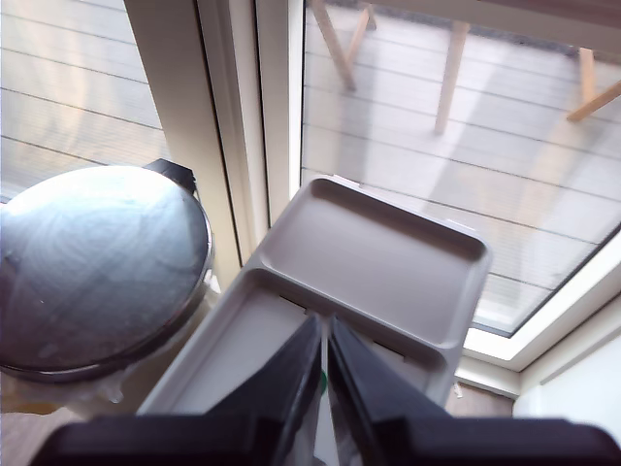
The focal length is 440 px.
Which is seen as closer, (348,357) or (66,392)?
(348,357)

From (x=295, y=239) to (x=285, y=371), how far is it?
17.41 inches

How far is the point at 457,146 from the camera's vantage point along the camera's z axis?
717 mm

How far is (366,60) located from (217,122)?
0.238m

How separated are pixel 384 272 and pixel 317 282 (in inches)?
3.11

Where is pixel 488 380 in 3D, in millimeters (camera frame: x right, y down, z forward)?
(479, 411, 1238)

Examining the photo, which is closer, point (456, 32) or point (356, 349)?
point (356, 349)

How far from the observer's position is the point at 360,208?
56.3 cm

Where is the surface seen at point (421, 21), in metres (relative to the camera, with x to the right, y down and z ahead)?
(0.132, -0.266, 0.559)

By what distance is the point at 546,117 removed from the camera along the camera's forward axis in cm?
63.1

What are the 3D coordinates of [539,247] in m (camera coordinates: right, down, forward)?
(0.435, 0.028, 0.869)

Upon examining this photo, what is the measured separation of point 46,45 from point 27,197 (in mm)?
372

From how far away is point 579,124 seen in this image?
624mm

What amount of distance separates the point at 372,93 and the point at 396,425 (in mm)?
667

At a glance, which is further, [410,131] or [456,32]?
[410,131]

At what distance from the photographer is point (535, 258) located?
901 millimetres

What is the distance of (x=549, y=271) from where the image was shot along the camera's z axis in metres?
0.923

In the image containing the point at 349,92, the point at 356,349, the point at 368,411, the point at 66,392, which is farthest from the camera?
the point at 349,92

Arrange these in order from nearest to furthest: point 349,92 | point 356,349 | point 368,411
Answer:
1. point 368,411
2. point 356,349
3. point 349,92

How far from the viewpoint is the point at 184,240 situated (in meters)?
0.549

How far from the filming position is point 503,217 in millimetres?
823

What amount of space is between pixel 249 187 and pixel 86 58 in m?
0.365

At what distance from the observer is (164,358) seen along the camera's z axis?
51.9 centimetres
